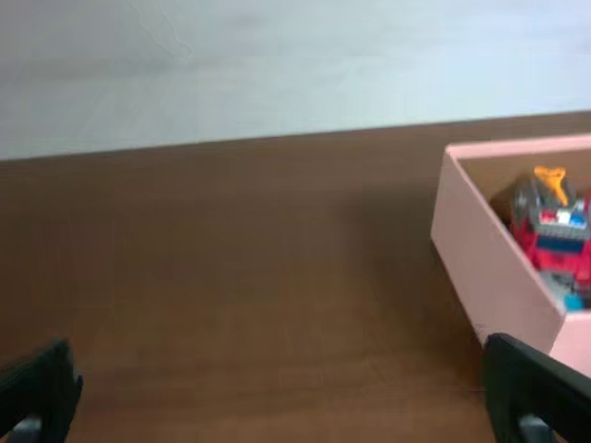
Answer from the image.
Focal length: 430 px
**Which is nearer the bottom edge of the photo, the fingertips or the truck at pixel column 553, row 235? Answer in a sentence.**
The fingertips are nearer the bottom of the photo than the truck at pixel column 553, row 235.

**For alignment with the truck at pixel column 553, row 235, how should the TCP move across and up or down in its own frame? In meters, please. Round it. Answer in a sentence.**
Aligning the claw with the truck at pixel column 553, row 235 in the end effector's frame takes 0.21 m right and 0.09 m down.

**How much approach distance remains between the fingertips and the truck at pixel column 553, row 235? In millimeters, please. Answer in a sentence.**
In the pointing direction, the distance still to close between the jaws and the truck at pixel column 553, row 235 is 208 mm.

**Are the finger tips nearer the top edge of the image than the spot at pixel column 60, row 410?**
Yes.

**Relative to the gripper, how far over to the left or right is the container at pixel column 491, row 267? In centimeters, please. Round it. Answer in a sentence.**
The arm's lateral step to align the jaws with the container at pixel column 491, row 267 is 15 cm right.

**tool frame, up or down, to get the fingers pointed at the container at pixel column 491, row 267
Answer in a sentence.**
To aim directly at the container at pixel column 491, row 267, the end effector must shift, in its own frame, down.

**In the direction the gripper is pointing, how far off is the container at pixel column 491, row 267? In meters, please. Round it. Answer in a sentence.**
The along-axis distance from the fingertips to the container at pixel column 491, row 267 works out to 0.18 m.

